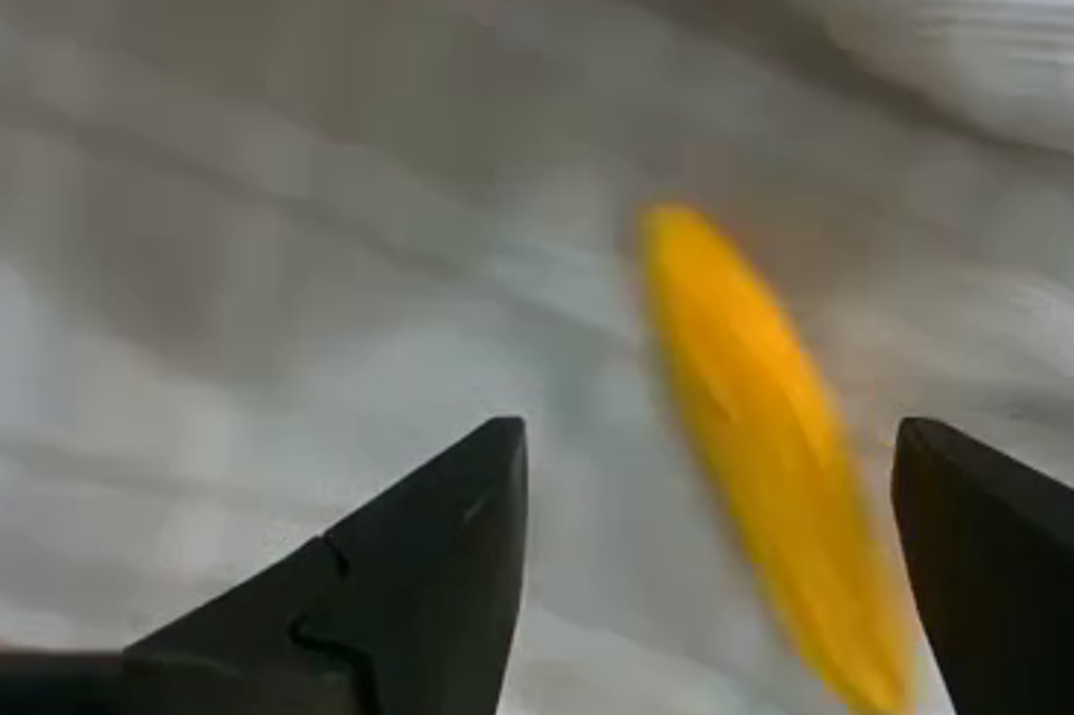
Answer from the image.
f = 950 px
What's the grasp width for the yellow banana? 15mm
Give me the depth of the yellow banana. 103mm
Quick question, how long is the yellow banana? 69mm
